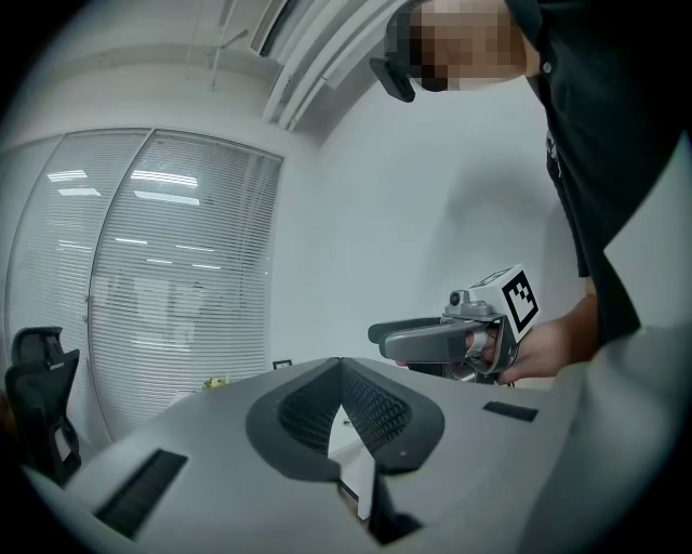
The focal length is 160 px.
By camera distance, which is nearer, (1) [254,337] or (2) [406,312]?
(2) [406,312]

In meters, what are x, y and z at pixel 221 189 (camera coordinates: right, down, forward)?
(-0.826, -0.576, 0.846)

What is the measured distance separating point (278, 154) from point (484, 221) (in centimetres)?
145.5

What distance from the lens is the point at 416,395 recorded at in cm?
5.6

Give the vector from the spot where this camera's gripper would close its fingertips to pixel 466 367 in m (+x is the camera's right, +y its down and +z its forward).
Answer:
(0.136, 0.055, 0.044)

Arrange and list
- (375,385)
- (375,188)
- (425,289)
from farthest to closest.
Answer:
(375,188)
(425,289)
(375,385)

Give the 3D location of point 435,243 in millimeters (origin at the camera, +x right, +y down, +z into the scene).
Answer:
(299, -111, 504)

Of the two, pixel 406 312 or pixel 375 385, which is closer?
pixel 375 385

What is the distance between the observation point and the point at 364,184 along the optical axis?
2.636 ft

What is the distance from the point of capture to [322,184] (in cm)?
116.3

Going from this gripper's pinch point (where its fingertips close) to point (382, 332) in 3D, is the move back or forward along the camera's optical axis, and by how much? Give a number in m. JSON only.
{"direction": "forward", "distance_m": 0.100}

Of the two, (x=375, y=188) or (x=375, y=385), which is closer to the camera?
(x=375, y=385)

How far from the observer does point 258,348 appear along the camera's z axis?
0.869 m

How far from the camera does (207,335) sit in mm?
709

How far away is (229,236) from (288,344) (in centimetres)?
76.4

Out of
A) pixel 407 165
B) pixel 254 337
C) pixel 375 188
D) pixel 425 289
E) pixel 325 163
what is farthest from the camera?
pixel 325 163

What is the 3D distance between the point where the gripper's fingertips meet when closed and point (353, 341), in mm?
683

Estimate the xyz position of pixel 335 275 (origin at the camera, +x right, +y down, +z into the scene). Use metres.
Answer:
(-0.058, -0.008, 0.900)

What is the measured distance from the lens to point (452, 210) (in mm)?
461

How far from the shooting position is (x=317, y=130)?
4.625 feet

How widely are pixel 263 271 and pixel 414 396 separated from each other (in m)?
1.066

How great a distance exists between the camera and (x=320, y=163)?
127.5 centimetres

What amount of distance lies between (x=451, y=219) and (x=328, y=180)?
97.0 centimetres

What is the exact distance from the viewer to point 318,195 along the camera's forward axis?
1.186m

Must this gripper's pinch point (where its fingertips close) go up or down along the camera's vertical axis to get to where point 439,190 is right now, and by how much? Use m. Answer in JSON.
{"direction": "up", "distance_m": 0.361}

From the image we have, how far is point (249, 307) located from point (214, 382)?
1.471 ft

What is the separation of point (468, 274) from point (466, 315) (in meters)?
0.318
